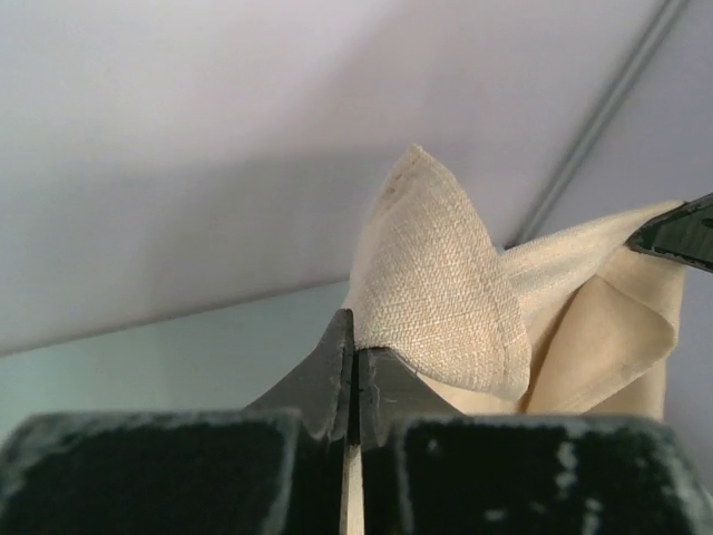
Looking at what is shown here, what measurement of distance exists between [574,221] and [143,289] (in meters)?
0.69

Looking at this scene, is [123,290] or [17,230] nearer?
[17,230]

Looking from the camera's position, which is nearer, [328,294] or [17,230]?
[17,230]

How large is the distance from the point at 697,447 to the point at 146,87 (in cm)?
85.8

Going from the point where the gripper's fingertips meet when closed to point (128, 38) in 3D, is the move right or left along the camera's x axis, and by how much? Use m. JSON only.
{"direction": "left", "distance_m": 0.189}

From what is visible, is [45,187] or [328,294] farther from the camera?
[328,294]

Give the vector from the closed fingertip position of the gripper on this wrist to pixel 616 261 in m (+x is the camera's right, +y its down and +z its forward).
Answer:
(0.141, -0.022, 0.108)

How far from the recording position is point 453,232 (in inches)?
5.33

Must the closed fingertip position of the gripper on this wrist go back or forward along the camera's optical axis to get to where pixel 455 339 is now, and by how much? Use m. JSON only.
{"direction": "back", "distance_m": 0.022}

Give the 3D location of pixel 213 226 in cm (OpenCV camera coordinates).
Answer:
(-17.4, -4.9, 58.4)

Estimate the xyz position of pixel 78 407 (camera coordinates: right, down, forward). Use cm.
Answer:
(-32.3, 16.3, 55.6)

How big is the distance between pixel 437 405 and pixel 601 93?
80.6 centimetres

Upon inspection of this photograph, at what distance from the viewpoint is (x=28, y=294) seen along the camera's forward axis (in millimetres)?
532

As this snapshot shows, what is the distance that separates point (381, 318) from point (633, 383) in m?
0.20

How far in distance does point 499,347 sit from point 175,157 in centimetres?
45.0

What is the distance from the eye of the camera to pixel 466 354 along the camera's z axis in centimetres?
12.8

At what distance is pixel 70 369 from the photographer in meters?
0.58

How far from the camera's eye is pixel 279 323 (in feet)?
2.30

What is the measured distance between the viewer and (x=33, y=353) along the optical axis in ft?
1.93

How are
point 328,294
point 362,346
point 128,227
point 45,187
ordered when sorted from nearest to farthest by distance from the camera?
point 362,346
point 45,187
point 128,227
point 328,294

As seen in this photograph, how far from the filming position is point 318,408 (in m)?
0.08

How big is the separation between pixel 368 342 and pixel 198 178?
0.46 meters

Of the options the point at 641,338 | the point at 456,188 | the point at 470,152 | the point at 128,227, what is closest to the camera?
the point at 456,188

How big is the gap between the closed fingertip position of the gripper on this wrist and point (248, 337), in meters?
0.55

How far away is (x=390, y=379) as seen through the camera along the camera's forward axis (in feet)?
0.30

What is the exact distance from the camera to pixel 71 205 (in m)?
0.48

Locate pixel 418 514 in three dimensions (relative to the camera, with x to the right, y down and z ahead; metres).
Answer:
(0.004, 0.016, 0.030)
